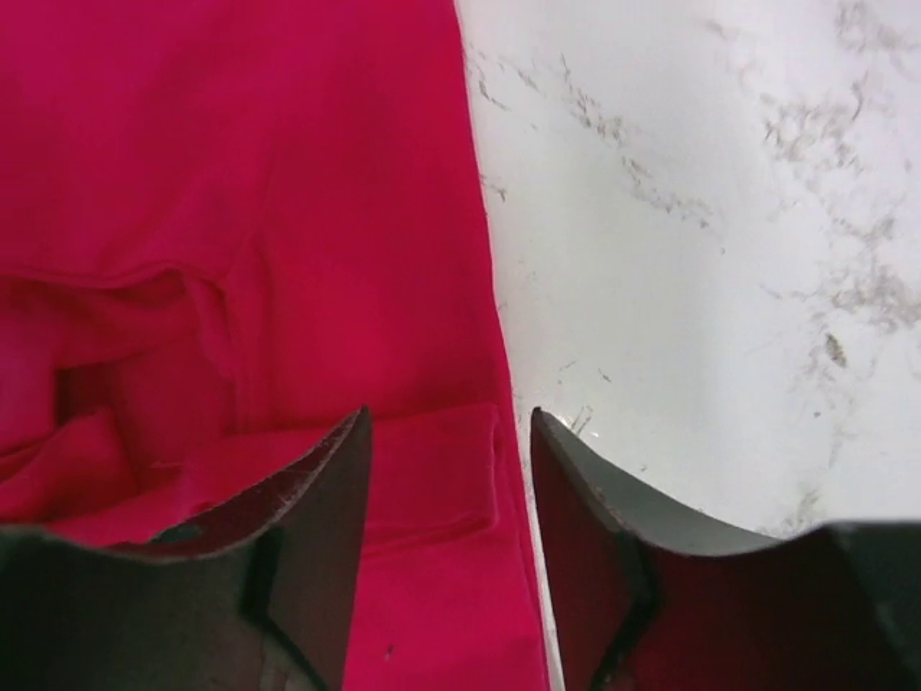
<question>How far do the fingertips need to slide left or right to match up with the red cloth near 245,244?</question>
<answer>left: 7.3cm</answer>
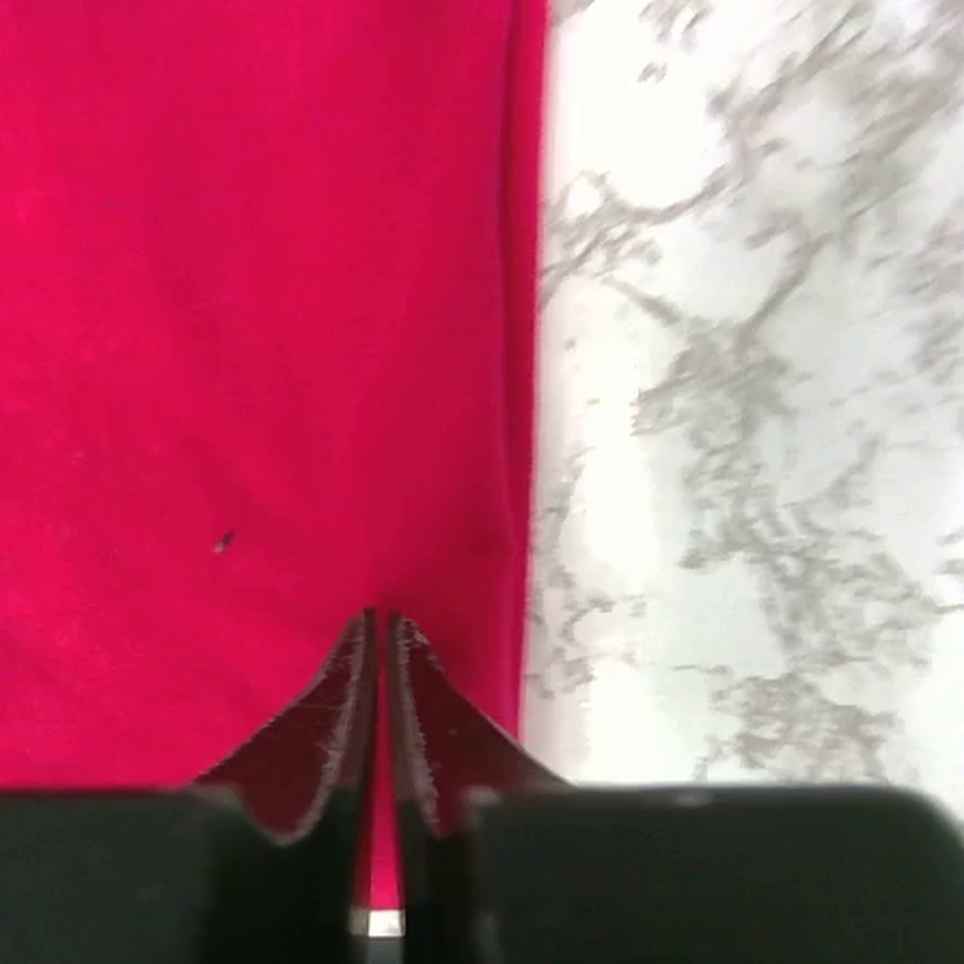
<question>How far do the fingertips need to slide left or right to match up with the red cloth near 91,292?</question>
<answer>left: 5.1cm</answer>
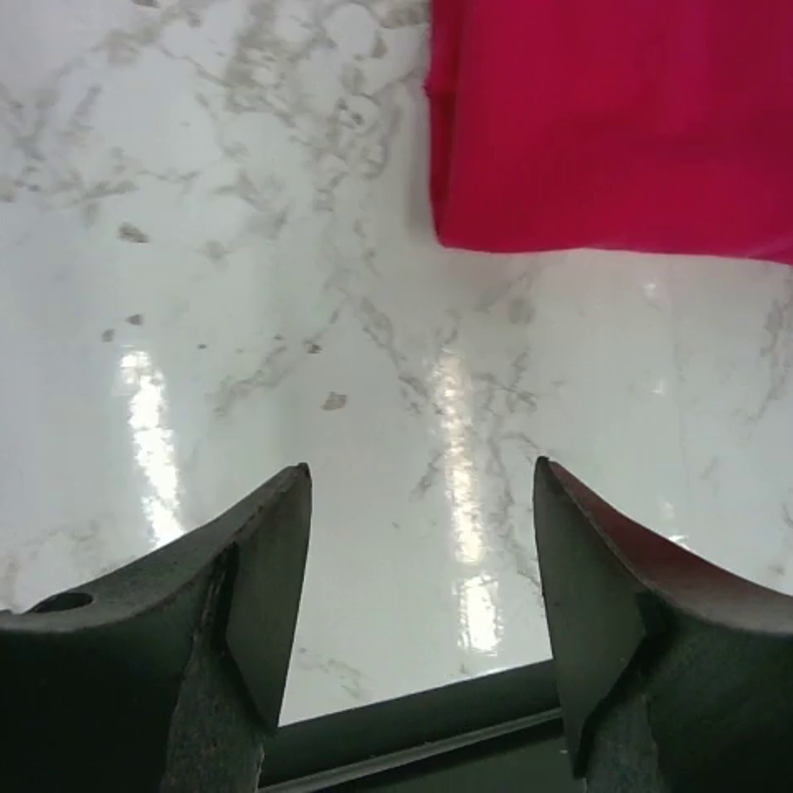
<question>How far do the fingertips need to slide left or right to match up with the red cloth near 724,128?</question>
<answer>right: 12.9cm</answer>
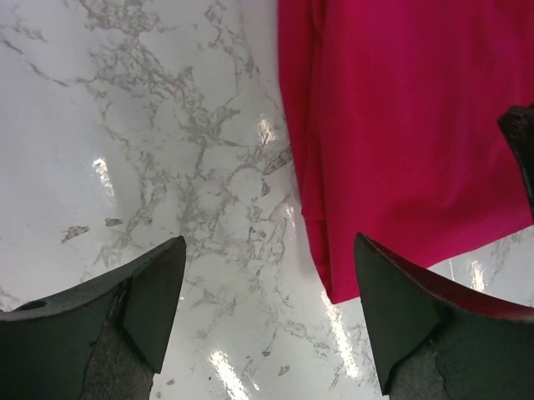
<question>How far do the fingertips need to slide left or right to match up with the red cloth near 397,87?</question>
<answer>right: 7.1cm</answer>
